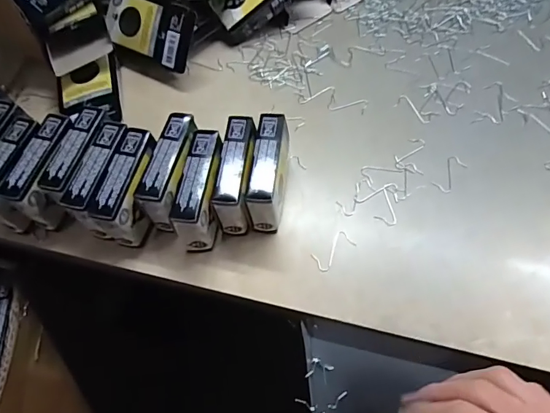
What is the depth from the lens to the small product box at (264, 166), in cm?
32.1
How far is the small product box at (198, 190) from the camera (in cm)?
31.6
